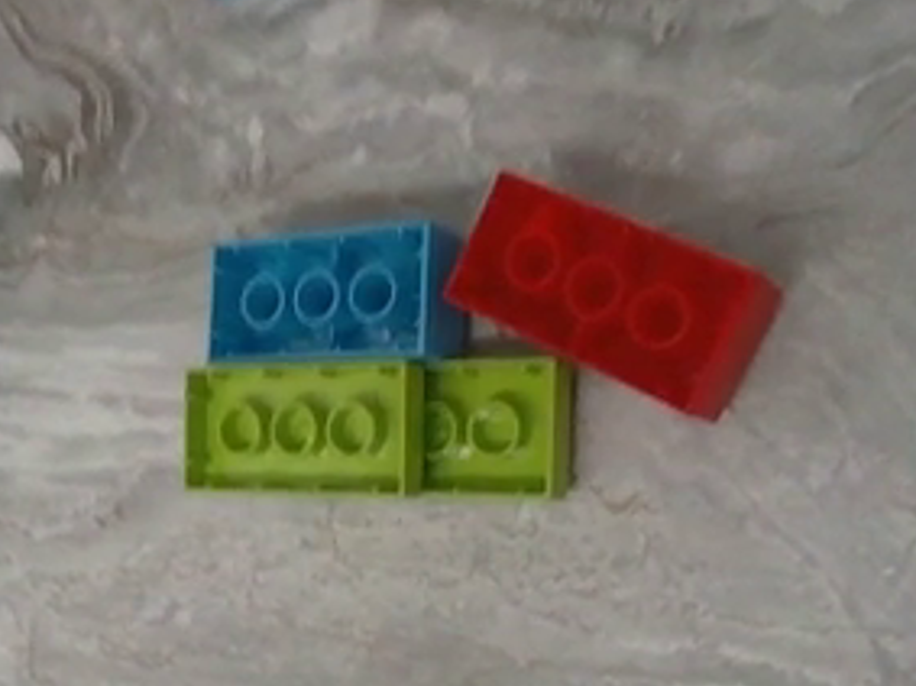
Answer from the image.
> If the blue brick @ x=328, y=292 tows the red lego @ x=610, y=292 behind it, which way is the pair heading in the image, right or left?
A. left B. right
A
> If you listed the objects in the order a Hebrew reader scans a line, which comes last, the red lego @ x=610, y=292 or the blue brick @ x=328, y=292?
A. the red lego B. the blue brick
B
